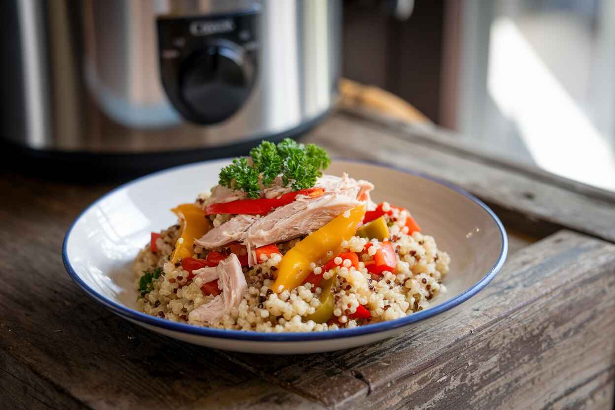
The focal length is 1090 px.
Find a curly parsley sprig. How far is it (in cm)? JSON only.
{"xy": [273, 165], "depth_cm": 55.6}
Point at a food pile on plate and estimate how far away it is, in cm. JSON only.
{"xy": [288, 251], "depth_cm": 53.3}
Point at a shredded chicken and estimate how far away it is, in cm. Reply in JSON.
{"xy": [288, 214], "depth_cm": 54.0}
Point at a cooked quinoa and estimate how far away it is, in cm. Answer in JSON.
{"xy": [302, 298], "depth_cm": 51.3}
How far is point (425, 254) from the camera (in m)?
0.57
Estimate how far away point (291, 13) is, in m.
0.76
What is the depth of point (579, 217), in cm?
69.4
